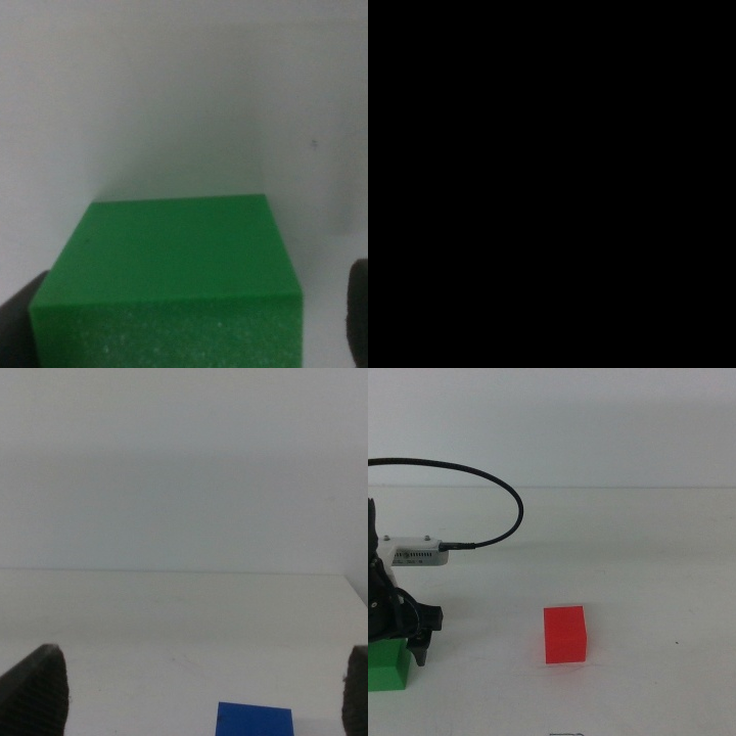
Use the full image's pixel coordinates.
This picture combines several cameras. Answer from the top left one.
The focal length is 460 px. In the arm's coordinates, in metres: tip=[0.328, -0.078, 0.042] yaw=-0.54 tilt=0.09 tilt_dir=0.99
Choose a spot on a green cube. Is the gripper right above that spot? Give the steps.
Green cube: at (176, 276)
Spot straight below the gripper: (214, 266)
Error right in the image ≈ -0.009 m
Error up in the image ≈ 0.018 m (measured parallel to the ground, though from here the point appears below the landing spot)
Image right, in the arm's axes = (cos(yaw), sin(yaw)) = (cos(-0.54), sin(-0.54)) = (0.858, -0.514)
Image up, in the arm's axes = (-sin(yaw), cos(yaw)) = (0.514, 0.858)
Move = error right × image right + error up × image up = -0.009 × (0.858, -0.514) + 0.018 × (0.514, 0.858) = (0.002, 0.020) m
New position = tip + move = (0.328, -0.078) + (0.002, 0.020) = (0.330, -0.058) m
Distance to move = √(0.002² + 0.020²) = 0.02010 m
Lined up (within 0.02 m)? 0.02010 ≥ 0.02, so no
